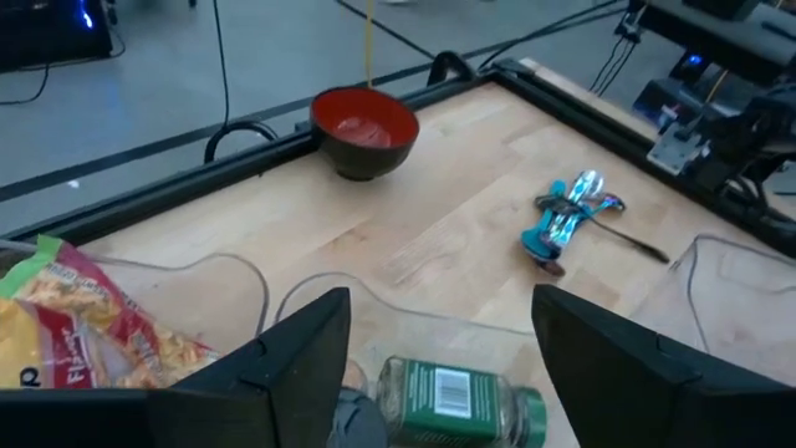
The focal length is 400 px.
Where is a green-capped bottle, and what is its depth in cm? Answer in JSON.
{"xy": [452, 406], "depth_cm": 25.3}
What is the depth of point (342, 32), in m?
2.699
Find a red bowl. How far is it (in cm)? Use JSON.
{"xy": [366, 126], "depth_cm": 45.1}
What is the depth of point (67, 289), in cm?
20.5
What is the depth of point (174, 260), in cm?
32.9
